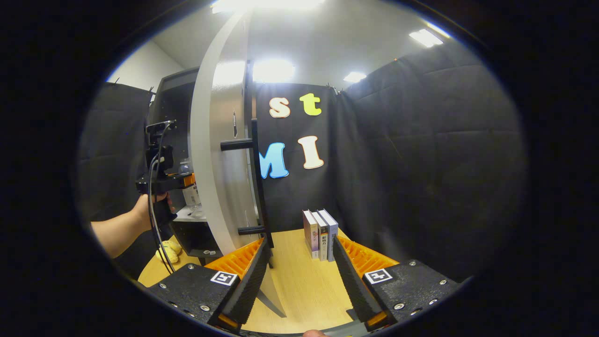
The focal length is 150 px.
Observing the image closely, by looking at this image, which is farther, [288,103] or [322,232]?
[288,103]

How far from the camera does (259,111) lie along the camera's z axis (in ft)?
3.752

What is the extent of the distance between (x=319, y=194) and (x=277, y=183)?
316 mm

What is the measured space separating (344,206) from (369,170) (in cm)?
35.0

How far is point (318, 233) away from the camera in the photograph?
524mm

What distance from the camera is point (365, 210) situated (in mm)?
932

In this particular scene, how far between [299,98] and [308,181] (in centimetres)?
85.7

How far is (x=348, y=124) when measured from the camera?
3.650 ft

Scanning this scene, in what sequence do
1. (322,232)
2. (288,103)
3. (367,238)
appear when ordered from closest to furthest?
1. (322,232)
2. (367,238)
3. (288,103)

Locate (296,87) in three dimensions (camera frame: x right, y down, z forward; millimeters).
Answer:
(-33, -952, 1263)

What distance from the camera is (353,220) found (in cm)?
98.1

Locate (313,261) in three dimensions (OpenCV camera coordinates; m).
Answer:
(0.057, 0.440, 0.543)

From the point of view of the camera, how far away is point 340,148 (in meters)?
1.108

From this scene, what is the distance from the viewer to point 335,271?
47.2 centimetres

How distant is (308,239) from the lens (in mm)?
592

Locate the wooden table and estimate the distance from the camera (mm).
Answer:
(299,281), 427 mm

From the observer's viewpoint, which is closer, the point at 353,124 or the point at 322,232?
the point at 322,232

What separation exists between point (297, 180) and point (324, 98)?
92.2cm
